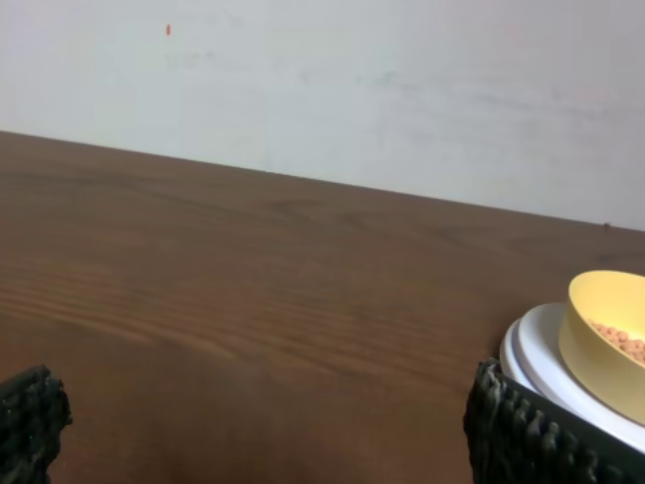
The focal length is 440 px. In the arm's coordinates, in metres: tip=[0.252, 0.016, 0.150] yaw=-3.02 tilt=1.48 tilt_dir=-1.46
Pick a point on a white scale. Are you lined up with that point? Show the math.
White scale: pixel (530, 356)
Going straight down, the gripper lands: below the picture
Gap right in the picture ~ 0.200 m
Gap up in the picture ~ 0.156 m
Picture right, in the arm's axes = (cos(yaw), sin(yaw)) = (cos(-3.02), sin(-3.02)) = (-0.993, -0.121)
Picture up, in the arm's axes = (-sin(yaw), cos(yaw)) = (0.121, -0.993)
Move = gap right * picture right + gap up * picture up = 0.200 * (-0.993, -0.121) + 0.156 * (0.121, -0.993) = (-0.180, -0.179) m
New position = tip + move = (0.252, 0.016) + (-0.180, -0.179) = (0.072, -0.163) m
Distance to move = sqrt((-0.180)**2 + (-0.179)**2) = 0.254 m
Lined up (within 0.02 m)? 0.254 >= 0.02, so no
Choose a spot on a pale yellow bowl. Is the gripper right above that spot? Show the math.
Pale yellow bowl: pixel (629, 301)
Going straight down, the gripper lands: below the picture
Gap right in the picture ~ 0.277 m
Gap up in the picture ~ 0.185 m
Picture right, in the arm's axes = (cos(yaw), sin(yaw)) = (cos(-3.02), sin(-3.02)) = (-0.993, -0.121)
Picture up, in the arm's axes = (-sin(yaw), cos(yaw)) = (0.121, -0.993)
Move = gap right * picture right + gap up * picture up = 0.277 * (-0.993, -0.121) + 0.185 * (0.121, -0.993) = (-0.253, -0.217) m
New position = tip + move = (0.252, 0.016) + (-0.253, -0.217) = (-0.001, -0.201) m
Distance to move = sqrt((-0.253)**2 + (-0.217)**2) = 0.333 m
Lined up (within 0.02 m)? 0.333 >= 0.02, so no
